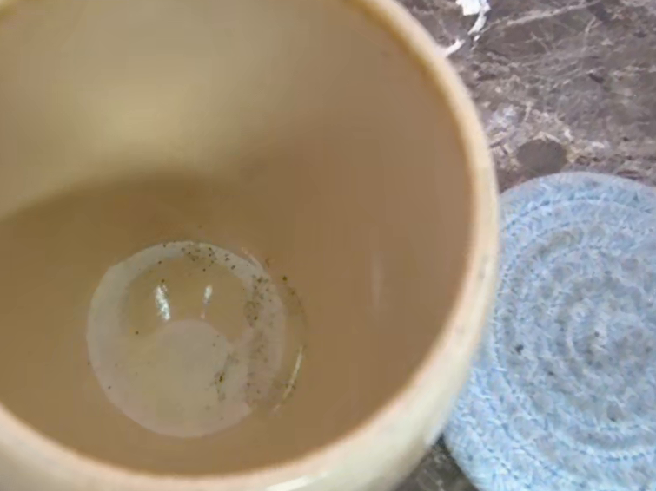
[INFO] 3D dist the spot at (629, 210) to the spot at (651, 102): 4.5 centimetres
[INFO] d(the spot at (649, 284), the spot at (617, 232)): 1.7 centimetres
[INFO] closer to viewer the spot at (430, 45) vs the spot at (617, 232): the spot at (430, 45)
[INFO] direct distance the spot at (651, 350)–the spot at (430, 45): 14.3 centimetres
[INFO] camera range to the spot at (651, 350): 20.0 centimetres
